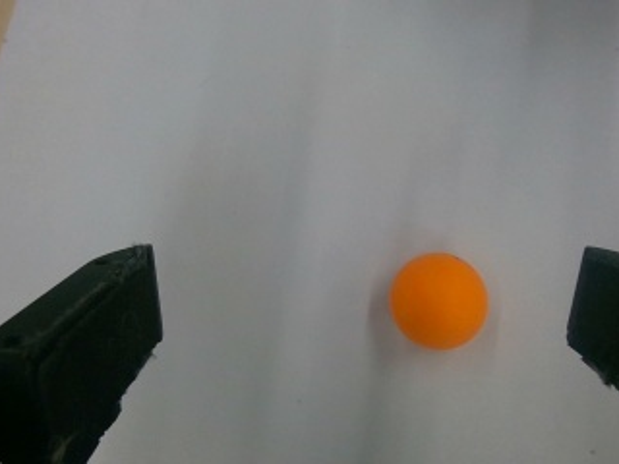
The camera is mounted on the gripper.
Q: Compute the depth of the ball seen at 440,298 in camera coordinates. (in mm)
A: approx. 162 millimetres
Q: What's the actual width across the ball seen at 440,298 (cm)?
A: approx. 3.9 centimetres
